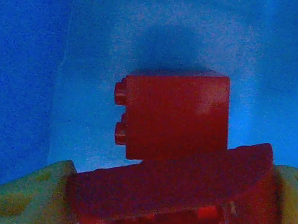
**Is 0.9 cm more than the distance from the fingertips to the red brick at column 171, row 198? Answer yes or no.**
no

